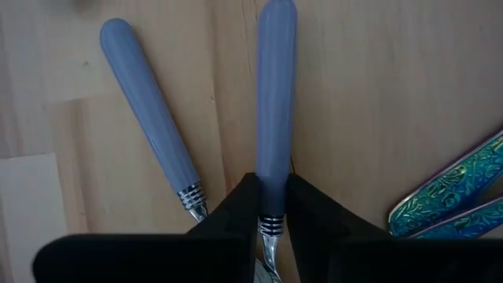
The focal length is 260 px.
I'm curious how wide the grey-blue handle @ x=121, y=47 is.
1.3 cm

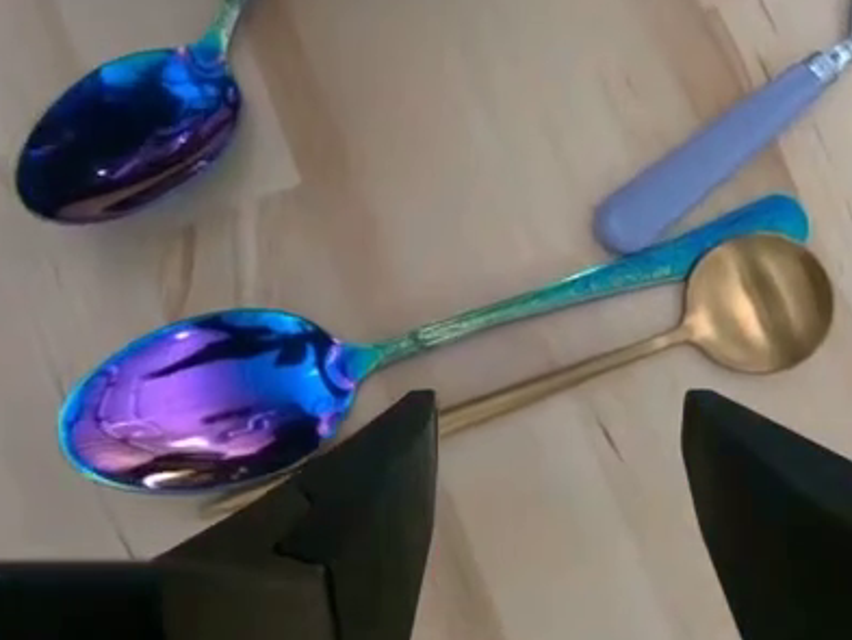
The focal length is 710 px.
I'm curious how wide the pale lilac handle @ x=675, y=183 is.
1.6 cm

